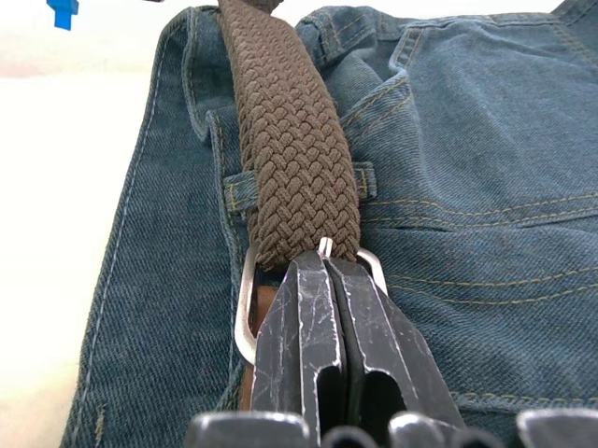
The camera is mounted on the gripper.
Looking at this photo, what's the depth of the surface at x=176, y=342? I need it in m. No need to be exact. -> The surface at x=176, y=342 sits about 0.10m away.
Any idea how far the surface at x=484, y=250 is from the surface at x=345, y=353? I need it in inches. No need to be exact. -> My estimate is 3in.
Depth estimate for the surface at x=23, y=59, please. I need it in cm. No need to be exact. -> It's roughly 17cm from the lens.
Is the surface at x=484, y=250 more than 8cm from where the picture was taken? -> yes
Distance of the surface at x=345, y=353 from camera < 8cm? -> yes
